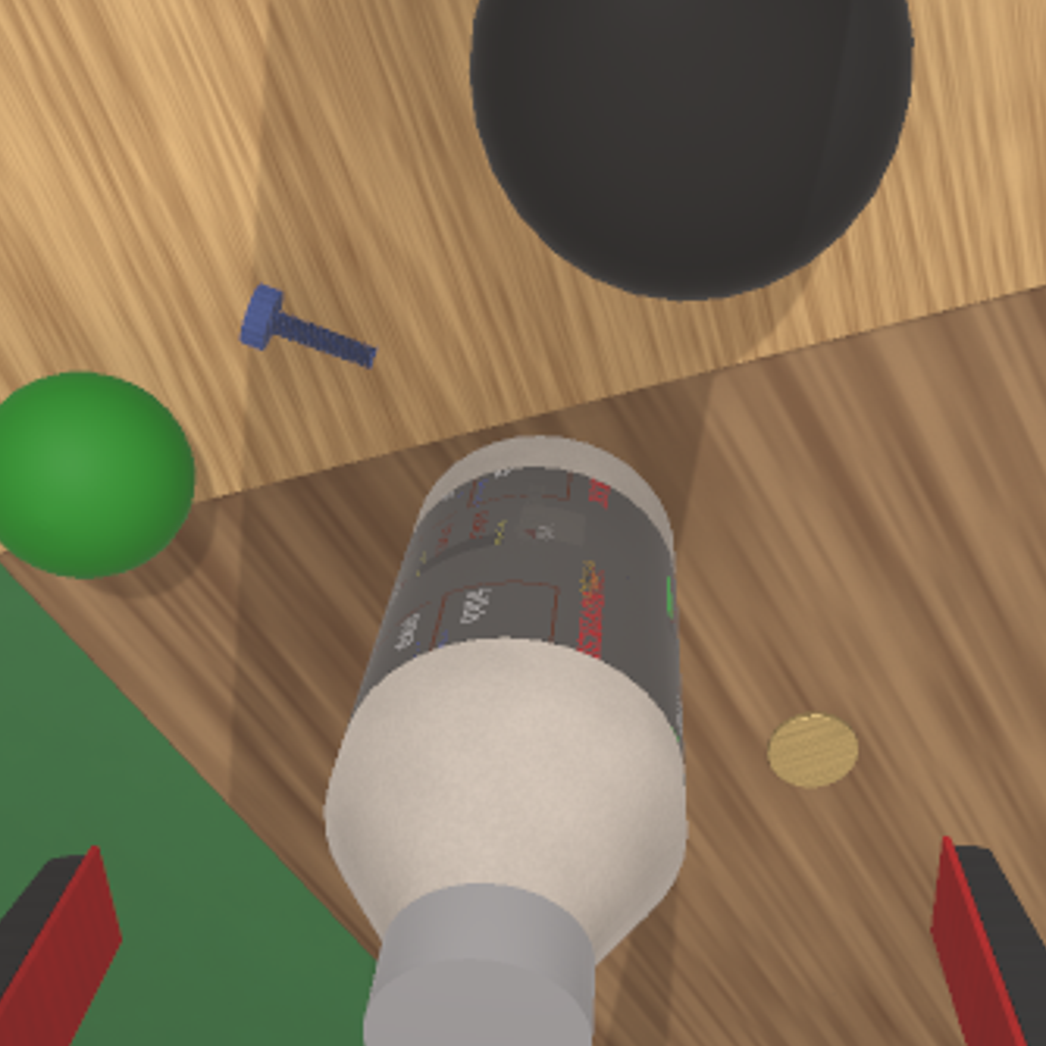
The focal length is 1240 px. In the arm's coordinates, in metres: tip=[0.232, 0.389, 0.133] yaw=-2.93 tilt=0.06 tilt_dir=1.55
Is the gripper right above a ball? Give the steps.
Ball: at (690, 108)
Where the gripper would land: (587, 320)
Offset right in the picture ≈ 0.016 m
Offset up in the picture ≈ 0.052 m
Picture right, in the arm's axes = (cos(yaw), sin(yaw)) = (cos(-2.93), sin(-2.93)) = (-0.978, -0.210)
Picture up, in the arm's axes = (-sin(yaw), cos(yaw)) = (0.210, -0.978)
Move = offset right × picture right + offset up × picture up = 0.016 × (-0.978, -0.210) + 0.052 × (0.210, -0.978) = (-0.005, -0.054) m
Target = tip + move = (0.232, 0.389) + (-0.005, -0.054) = (0.227, 0.335) m
Distance to move = √((-0.005)² + (-0.054)²) = 0.054 m
Lined up (within 0.02 m)? 0.054 ≥ 0.02, so no
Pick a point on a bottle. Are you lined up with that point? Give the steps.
Bottle: at (512, 768)
Where the gripper would land: (587, 320)
Offset right in the picture ≈ -0.008 m
Offset up in the picture ≈ -0.032 m
Picture right, in the arm's axes = (cos(yaw), sin(yaw)) = (cos(-2.93), sin(-2.93)) = (-0.978, -0.210)
Picture up, in the arm's axes = (-sin(yaw), cos(yaw)) = (0.210, -0.978)
Move = offset right × picture right + offset up × picture up = -0.008 × (-0.978, -0.210) + (-0.032) × (0.210, -0.978) = (0.001, 0.033) m
Target = tip + move = (0.232, 0.389) + (0.001, 0.033) = (0.233, 0.422) m
Distance to move = √(0.001² + 0.033²) = 0.033 m
Lined up (within 0.02 m)? 0.033 ≥ 0.02, so no
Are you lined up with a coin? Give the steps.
Coin: at (812, 750)
Where the gripper would land: (587, 320)
Offset right in the picture ≈ 0.051 m
Offset up in the picture ≈ -0.107 m
Picture right, in the arm's axes = (cos(yaw), sin(yaw)) = (cos(-2.93), sin(-2.93)) = (-0.978, -0.210)
Picture up, in the arm's axes = (-sin(yaw), cos(yaw)) = (0.210, -0.978)
Move = offset right × picture right + offset up × picture up = 0.051 × (-0.978, -0.210) + (-0.107) × (0.210, -0.978) = (-0.072, 0.094) m
Target = tip + move = (0.232, 0.389) + (-0.072, 0.094) = (0.160, 0.483) m
Distance to move = √((-0.072)² + 0.094²) = 0.118 m
Lined up (within 0.02 m)? 0.118 ≥ 0.02, so no
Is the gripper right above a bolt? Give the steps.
Bolt: at (295, 330)
Where the gripper would land: (587, 320)
Offset right in the picture ≈ -0.056 m
Offset up in the picture ≈ 0.002 m
Picture right, in the arm's axes = (cos(yaw), sin(yaw)) = (cos(-2.93), sin(-2.93)) = (-0.978, -0.210)
Picture up, in the arm's axes = (-sin(yaw), cos(yaw)) = (0.210, -0.978)
Move = offset right × picture right + offset up × picture up = -0.056 × (-0.978, -0.210) + 0.002 × (0.210, -0.978) = (0.055, 0.010) m
Target = tip + move = (0.232, 0.389) + (0.055, 0.010) = (0.287, 0.399) m
Distance to move = √(0.055² + 0.010²) = 0.056 m
Lined up (within 0.02 m)? 0.056 ≥ 0.02, so no
